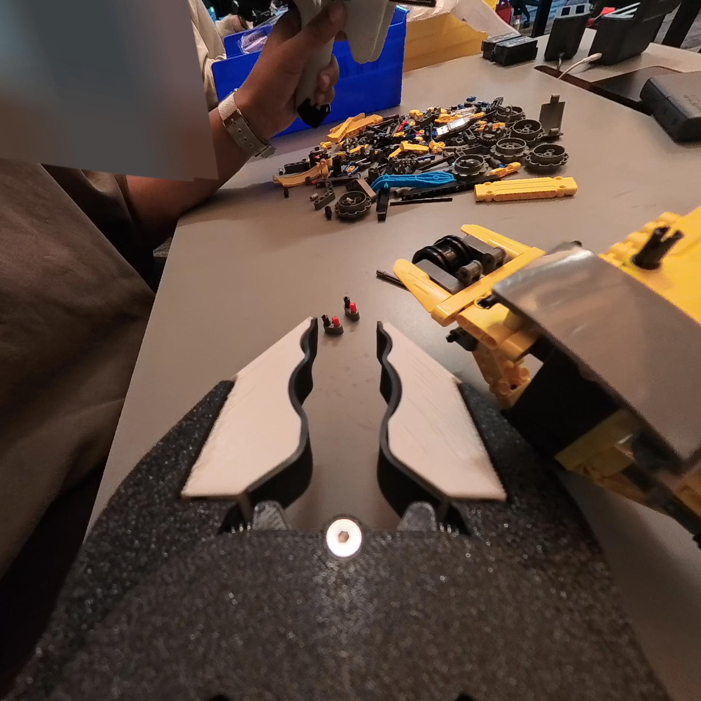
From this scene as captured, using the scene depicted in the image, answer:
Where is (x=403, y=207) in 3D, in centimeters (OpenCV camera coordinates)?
(5.7, -15.4, 31.7)

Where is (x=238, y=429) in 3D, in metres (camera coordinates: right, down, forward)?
(-0.029, 0.021, 0.078)

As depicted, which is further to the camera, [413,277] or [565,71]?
[565,71]

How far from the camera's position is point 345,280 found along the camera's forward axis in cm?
26.4

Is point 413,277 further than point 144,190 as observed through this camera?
No

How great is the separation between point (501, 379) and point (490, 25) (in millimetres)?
772

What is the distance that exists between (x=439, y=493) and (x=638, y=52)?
737mm

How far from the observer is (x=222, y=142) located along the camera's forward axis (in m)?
0.339

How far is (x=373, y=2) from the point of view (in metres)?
0.263

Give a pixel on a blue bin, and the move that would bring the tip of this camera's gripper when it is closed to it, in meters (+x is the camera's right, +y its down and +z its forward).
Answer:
(360, 83), offset (0.015, -0.395, 0.299)

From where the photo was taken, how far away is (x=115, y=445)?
0.204 metres

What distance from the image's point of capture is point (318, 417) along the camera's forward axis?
0.193m

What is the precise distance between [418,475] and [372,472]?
0.109 m

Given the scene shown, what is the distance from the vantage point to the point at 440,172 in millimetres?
326

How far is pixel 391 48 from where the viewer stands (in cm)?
42.4

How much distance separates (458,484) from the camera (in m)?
0.065

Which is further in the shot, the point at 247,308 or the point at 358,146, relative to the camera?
the point at 358,146

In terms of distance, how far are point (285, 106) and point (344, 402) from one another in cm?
34.2
